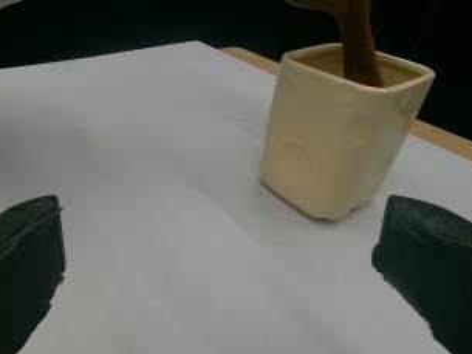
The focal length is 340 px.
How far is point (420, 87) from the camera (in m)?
0.211
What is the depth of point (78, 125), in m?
0.364
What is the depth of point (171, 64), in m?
0.533
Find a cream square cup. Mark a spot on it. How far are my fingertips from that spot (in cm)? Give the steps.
Where the fingertips would meet: at (217, 204), depth ≈ 11.2 cm
Cream square cup: at (341, 121), depth ≈ 20.7 cm
Ahead = object depth − fingertip depth = 20.7 − 11.2 = 9.5 cm
Right of the fingertips ≈ 8.4 cm
Down from the fingertips ≈ -4.6 cm
Distance = √(ahead² + right² + down²) = √(9.5² + 8.4² + (-4.6)²) = 13.5 cm
